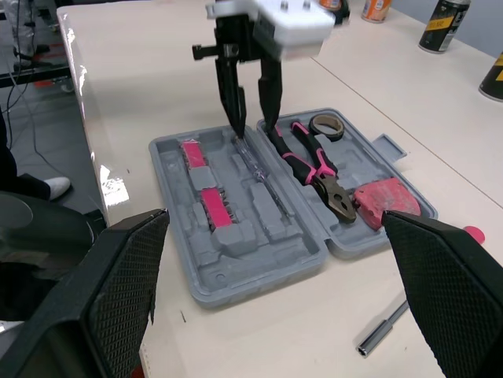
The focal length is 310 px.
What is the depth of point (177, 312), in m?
0.23
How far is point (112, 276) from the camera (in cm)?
6.3
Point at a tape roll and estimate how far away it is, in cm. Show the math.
Location: (324, 124)
Edge pixels: (310, 119), (343, 132)
Apparent span = sqrt((343 - 310)^2 + (132 - 119)^2) = 35 px
Physical span ≈ 4.4 cm
Distance from the camera = focal length * physical span / apparent span = 310 * 4.4 / 35 = 39.0 cm
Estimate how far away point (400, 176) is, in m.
0.33
